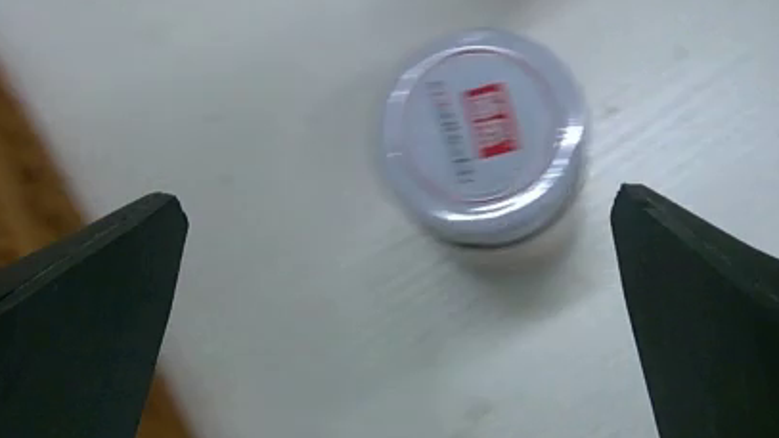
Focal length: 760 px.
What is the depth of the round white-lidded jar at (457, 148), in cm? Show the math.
Physical size ≈ 5.7 cm
Edges: (381, 148), (584, 148)
Size in the image = 584 - 381 = 203 px
Distance from the camera = focal length · physical size / size in the image = 760 · 5.7 / 203 = 21.3 cm
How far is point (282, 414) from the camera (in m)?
0.286
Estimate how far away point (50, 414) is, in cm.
9.6
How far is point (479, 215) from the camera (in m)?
0.205
